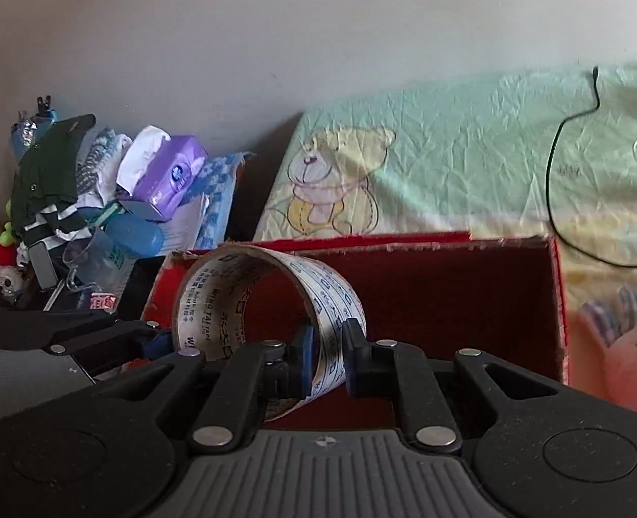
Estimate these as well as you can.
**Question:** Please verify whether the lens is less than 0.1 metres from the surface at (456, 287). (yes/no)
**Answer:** no

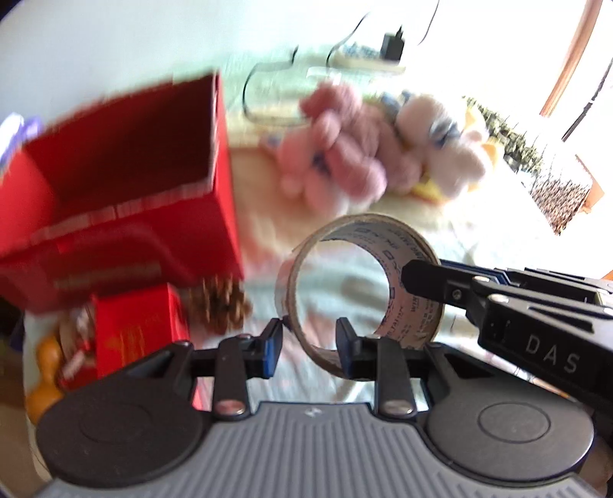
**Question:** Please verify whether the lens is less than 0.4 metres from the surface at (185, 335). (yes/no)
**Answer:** yes

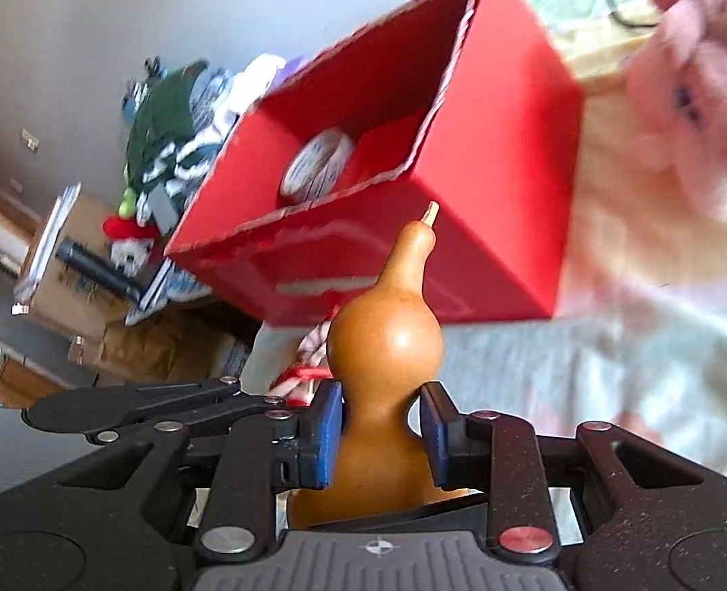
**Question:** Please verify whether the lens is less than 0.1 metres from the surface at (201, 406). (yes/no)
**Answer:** no

